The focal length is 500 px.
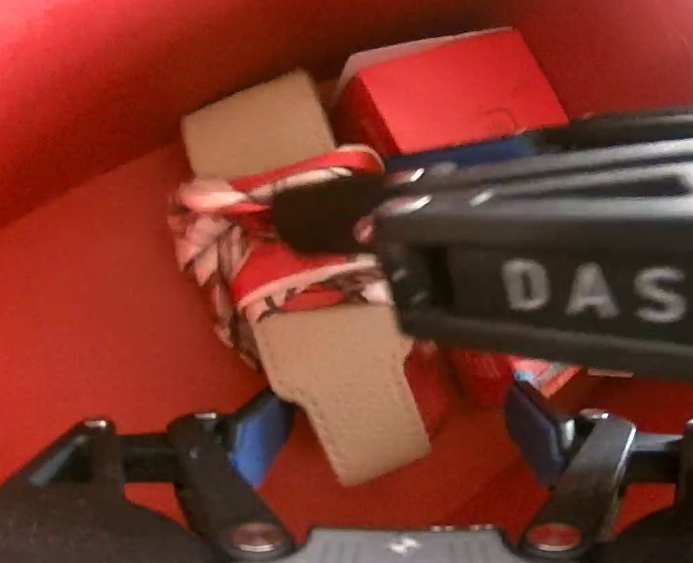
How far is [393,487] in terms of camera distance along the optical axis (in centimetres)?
17.6

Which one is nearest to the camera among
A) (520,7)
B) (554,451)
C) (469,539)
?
(469,539)

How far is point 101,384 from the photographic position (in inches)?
5.79

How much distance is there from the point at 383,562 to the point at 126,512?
0.038 metres

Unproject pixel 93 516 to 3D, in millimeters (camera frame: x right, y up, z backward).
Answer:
(-38, -34, -62)

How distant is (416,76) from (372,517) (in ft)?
0.508

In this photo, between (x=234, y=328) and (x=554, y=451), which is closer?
(x=554, y=451)

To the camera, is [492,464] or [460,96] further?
[492,464]

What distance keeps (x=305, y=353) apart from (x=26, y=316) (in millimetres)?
95

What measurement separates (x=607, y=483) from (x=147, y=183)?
15.4 centimetres

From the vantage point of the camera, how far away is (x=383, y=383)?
0.137 metres

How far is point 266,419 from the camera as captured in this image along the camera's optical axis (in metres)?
0.128

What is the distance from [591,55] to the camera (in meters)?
0.155

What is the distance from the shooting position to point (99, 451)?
8.7 centimetres

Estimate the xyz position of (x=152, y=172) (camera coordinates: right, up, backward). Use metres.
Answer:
(-0.066, 0.036, -0.157)

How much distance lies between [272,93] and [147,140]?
4.4 centimetres

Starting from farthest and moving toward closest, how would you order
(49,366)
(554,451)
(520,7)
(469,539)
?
(520,7) → (49,366) → (554,451) → (469,539)

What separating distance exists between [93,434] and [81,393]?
62mm

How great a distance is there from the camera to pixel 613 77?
152mm

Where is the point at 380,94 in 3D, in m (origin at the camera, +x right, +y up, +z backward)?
(0.010, 0.057, -0.145)

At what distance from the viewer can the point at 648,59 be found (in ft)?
0.453

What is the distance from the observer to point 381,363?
13.7 cm
